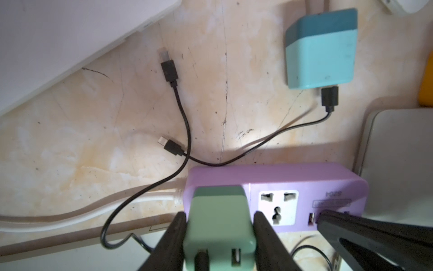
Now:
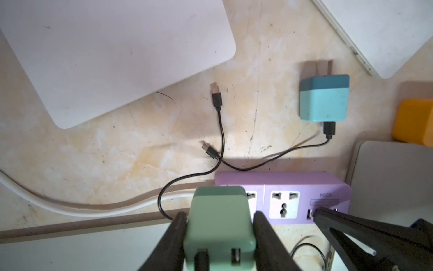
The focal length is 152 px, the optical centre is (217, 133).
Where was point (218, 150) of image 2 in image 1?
[183, 142]
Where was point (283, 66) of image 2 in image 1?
[259, 12]
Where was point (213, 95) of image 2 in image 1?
[163, 64]
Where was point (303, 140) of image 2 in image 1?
[295, 117]
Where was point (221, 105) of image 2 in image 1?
[176, 78]
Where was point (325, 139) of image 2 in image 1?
[325, 113]
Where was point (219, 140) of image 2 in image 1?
[182, 128]
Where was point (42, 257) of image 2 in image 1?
out of view
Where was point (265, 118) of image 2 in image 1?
[240, 92]
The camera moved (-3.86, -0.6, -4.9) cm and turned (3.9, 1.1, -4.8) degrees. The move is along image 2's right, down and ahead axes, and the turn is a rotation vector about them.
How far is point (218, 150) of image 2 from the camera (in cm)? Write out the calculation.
Same point in image 1: (183, 142)
Lens distortion: small
Without the rotation = (183, 142) rotated by (-3.9, -1.1, 4.8) degrees = (179, 149)
Parallax in x = 179 - 218 = -39 px
Pixels from centre = 179 - 217 = -38 px
Depth = (focal length * move right - pixels from centre * move ahead) / parallax = (152 * (-3.86) - (-38) * (-4.9)) / (-39) = (-586.72 - 186.2) / (-39) = -772.92 / (-39) = 19.8 cm
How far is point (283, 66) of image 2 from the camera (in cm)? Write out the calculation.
Same point in image 1: (259, 12)
Lens distortion: small, but non-square pixels can throw off triangulation
Depth by eye: about 17.6 cm
